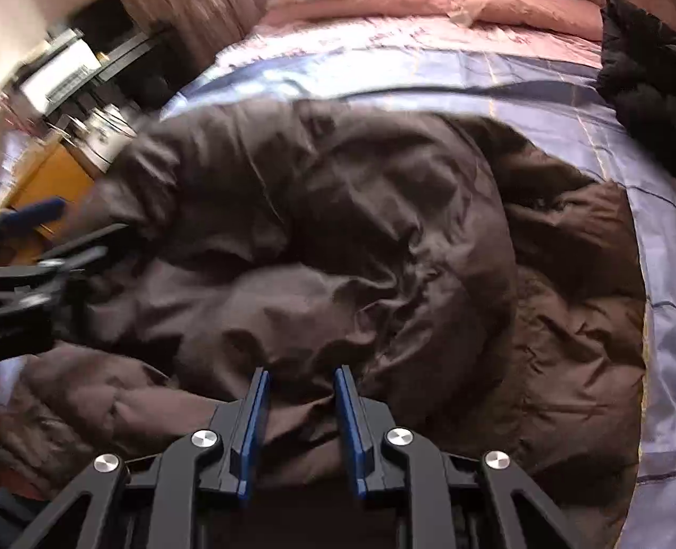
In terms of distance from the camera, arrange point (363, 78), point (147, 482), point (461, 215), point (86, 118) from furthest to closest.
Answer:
point (86, 118) → point (363, 78) → point (461, 215) → point (147, 482)

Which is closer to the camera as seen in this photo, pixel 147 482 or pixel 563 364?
pixel 147 482

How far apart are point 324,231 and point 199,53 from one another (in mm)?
1752

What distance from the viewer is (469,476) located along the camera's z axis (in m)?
0.066

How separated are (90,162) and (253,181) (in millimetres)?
1459

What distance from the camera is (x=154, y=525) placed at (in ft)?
0.133

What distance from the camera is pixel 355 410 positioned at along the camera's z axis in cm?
9.3

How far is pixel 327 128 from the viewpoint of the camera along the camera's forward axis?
18.4 cm

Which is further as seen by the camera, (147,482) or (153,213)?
(153,213)

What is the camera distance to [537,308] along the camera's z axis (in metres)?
0.203

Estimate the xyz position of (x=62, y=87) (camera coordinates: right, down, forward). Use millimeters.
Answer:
(-1164, -871, 864)

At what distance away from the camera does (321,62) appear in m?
0.603

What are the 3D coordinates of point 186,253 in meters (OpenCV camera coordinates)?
(-0.090, -0.014, 0.181)

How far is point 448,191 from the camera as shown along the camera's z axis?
16.8 cm

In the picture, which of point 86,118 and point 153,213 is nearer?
point 153,213

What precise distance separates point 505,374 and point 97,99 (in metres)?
1.764

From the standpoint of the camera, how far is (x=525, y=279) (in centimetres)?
21.5

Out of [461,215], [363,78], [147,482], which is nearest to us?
[147,482]

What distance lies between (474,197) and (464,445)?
0.473 feet

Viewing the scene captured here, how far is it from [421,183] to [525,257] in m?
0.119

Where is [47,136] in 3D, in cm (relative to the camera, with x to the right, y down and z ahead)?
(-120.5, -63.1, 87.9)

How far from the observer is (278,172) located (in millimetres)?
181

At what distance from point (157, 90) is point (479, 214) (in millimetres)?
1926
